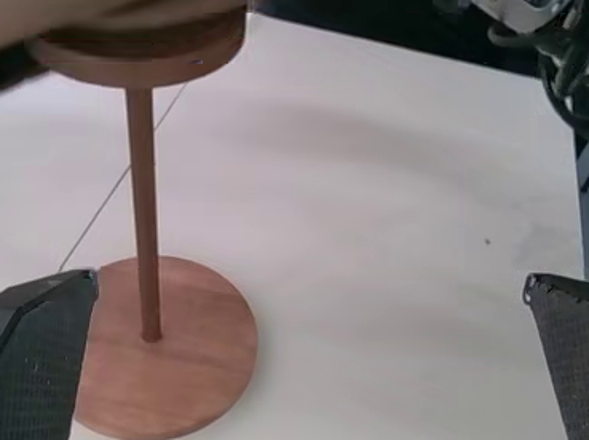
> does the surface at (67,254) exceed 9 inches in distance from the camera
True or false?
True.
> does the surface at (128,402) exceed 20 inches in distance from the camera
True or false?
False.
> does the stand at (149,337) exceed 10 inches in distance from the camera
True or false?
True.
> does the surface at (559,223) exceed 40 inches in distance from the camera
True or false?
False.
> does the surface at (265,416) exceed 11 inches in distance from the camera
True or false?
True.
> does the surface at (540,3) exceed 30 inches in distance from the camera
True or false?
False.
